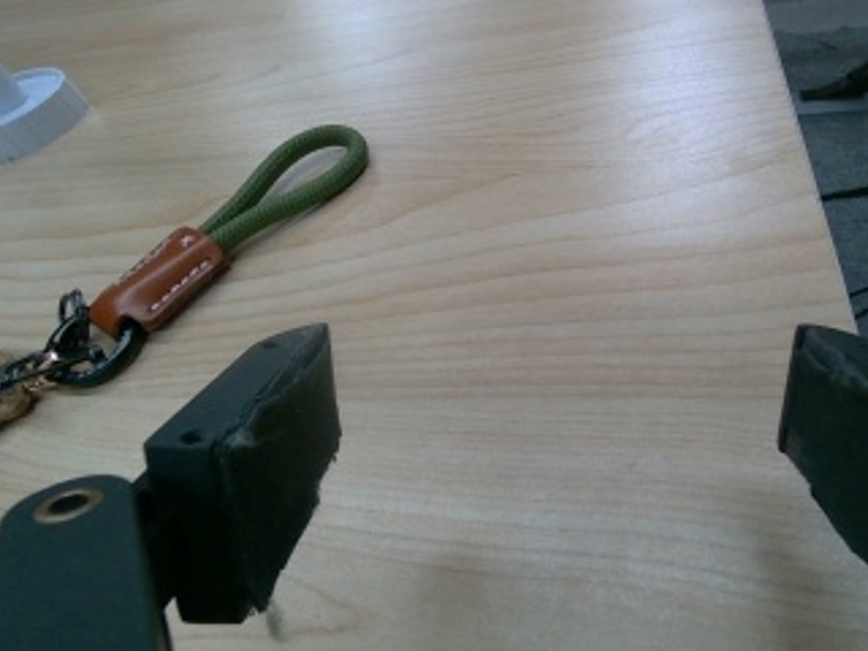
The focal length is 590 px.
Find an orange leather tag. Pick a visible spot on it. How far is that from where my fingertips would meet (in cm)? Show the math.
Where the fingertips would meet: pixel (557, 370), depth ~ 11.2 cm
Orange leather tag: pixel (172, 275), depth ~ 17.4 cm
Forward = object depth - fingertip depth = 17.4 - 11.2 = 6.2 cm
Right of the fingertips ~ -10.9 cm
Down from the fingertips ~ -2.4 cm
Distance = sqrt(forward**2 + right**2 + down**2) = sqrt(6.2**2 + (-10.9)**2 + (-2.4)**2) = 12.8 cm
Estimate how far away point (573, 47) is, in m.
0.24
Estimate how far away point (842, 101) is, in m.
1.20
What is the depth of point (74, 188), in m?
0.24
